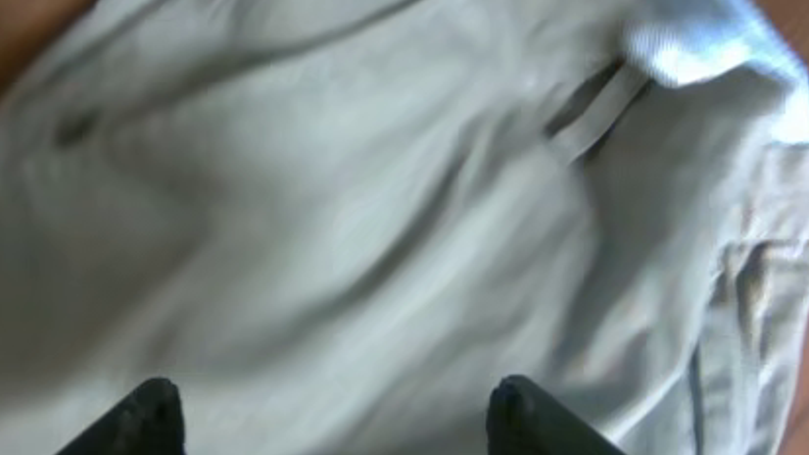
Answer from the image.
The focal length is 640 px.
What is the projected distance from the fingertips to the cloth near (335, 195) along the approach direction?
4.5 inches.
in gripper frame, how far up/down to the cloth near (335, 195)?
Down: 0.9 inches.
